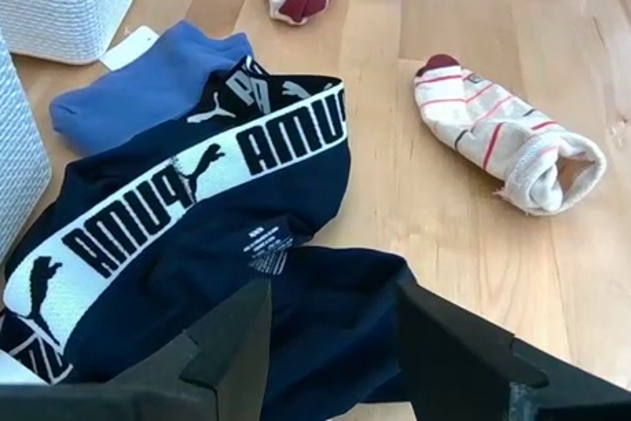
the cream red-striped sock at [480, 119] or the navy garment at [183, 215] nearer to camera
=> the navy garment
How much does the cream red-striped sock at [480, 119] measure along its longest side? A rough figure will do.
=> 125mm
Report the point-to-point distance between the cream red-striped sock at [480, 119] and the navy garment at [183, 215]. A rough figure will do.
=> 194mm
